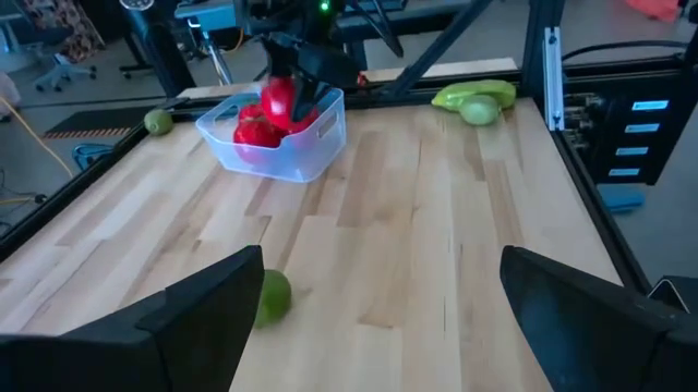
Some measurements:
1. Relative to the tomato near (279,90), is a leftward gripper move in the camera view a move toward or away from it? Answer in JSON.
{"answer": "toward"}
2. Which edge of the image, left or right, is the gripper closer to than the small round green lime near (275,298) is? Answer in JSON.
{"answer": "right"}
